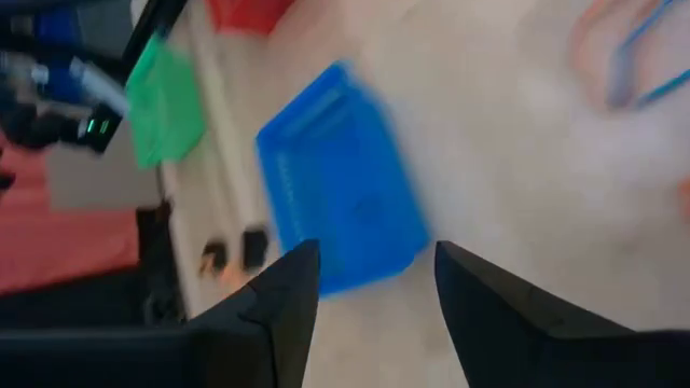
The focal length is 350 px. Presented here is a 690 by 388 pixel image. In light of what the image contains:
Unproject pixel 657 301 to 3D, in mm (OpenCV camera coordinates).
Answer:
(159, 53, 177)

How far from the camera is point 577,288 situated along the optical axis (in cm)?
20.0

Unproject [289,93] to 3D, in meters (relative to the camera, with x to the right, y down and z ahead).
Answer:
(-0.061, -0.111, 0.373)

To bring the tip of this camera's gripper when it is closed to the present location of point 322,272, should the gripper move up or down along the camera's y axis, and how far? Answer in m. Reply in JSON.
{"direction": "down", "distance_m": 0.045}

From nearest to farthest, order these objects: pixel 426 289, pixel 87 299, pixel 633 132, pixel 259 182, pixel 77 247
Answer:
1. pixel 633 132
2. pixel 426 289
3. pixel 259 182
4. pixel 87 299
5. pixel 77 247

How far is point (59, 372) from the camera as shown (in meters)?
0.035

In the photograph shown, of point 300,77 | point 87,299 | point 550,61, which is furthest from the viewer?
point 87,299

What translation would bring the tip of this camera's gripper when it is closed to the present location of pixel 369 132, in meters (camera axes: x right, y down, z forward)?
(0.005, -0.061, 0.122)

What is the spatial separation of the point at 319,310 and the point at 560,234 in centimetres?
21.8

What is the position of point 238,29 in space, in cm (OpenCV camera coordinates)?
(-11.3, -17.5, 36.4)

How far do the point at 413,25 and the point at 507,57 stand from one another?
0.274 ft

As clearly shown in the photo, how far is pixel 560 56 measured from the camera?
8.22 inches

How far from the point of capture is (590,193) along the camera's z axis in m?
0.197

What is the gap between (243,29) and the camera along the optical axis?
367 mm

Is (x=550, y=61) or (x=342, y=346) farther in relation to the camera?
(x=342, y=346)

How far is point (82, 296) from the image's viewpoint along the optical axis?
41.79 inches

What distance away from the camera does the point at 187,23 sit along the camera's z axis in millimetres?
539

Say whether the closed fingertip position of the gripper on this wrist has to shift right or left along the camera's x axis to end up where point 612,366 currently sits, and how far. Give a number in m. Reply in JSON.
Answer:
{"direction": "right", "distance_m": 0.024}

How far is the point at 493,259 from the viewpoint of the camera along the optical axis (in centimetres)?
23.1

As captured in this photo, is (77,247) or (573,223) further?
(77,247)

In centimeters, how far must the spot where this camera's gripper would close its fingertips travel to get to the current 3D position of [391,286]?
18.4

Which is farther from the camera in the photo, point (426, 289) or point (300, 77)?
point (300, 77)

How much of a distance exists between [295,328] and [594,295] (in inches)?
7.58

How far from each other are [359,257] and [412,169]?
0.088 m

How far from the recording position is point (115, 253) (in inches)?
77.11

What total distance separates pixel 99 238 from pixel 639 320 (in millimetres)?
2313

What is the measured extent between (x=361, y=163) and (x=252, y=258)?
17.0 centimetres
